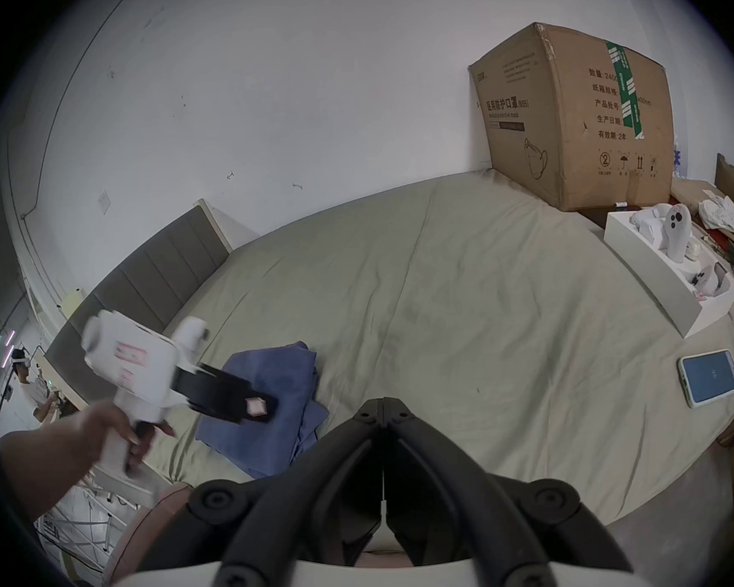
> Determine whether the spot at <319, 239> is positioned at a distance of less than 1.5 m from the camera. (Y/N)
Y.
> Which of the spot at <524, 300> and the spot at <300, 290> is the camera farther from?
The spot at <300, 290>.
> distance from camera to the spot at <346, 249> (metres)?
0.654 m.
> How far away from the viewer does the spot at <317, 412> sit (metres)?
0.278 m.
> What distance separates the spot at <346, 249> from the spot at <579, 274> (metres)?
0.553 m.
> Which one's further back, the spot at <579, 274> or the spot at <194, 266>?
The spot at <194, 266>.
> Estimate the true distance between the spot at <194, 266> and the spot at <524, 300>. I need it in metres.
1.357 m.
